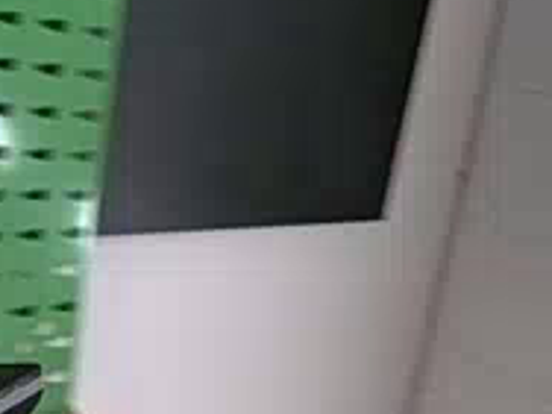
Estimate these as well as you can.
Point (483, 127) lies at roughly 135 cm from the camera.
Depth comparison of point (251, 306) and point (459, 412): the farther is point (459, 412).
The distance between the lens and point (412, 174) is 129 cm.
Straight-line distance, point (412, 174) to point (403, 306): 30 cm.
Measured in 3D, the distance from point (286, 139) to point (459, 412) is 79 cm.
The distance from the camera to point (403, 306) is 139 cm.
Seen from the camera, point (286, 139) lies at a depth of 104 cm.
